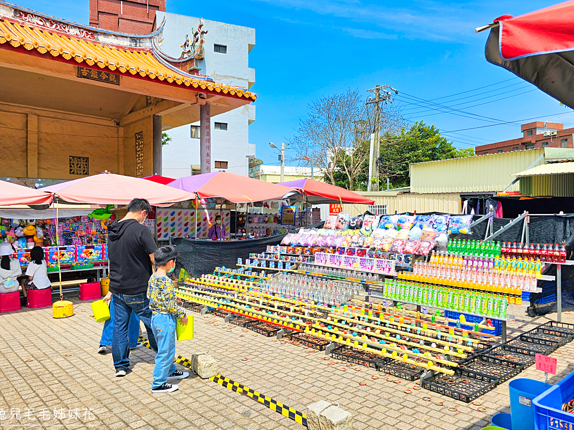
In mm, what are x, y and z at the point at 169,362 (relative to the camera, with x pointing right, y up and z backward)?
(-1268, -1591, -4402)

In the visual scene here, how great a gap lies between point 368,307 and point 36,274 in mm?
6978

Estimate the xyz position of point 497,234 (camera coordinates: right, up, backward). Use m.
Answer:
(4.47, -0.41, -8.49)

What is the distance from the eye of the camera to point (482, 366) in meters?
4.92

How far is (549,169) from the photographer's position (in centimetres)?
1506

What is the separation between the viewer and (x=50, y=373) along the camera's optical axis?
497 cm

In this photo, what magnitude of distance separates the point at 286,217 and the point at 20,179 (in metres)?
9.73

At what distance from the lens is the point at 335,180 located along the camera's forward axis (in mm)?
34166

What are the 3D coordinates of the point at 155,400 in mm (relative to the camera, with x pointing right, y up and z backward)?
(-1346, -1905, -4196)

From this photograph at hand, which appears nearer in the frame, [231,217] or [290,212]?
[231,217]

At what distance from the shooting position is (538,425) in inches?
87.6

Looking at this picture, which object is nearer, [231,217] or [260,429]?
[260,429]

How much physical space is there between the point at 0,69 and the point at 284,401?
11876 millimetres

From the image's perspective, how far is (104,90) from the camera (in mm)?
12946

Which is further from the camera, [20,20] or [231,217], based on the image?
[231,217]

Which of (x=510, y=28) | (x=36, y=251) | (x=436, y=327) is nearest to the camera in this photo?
(x=510, y=28)

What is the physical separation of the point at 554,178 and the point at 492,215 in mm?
9609

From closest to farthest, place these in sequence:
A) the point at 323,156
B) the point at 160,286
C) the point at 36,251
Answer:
the point at 160,286 → the point at 36,251 → the point at 323,156

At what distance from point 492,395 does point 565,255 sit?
421 cm

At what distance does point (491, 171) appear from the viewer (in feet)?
64.8

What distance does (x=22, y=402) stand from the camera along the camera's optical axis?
4.20 metres

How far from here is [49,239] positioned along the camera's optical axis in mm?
9998

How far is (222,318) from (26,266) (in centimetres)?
485
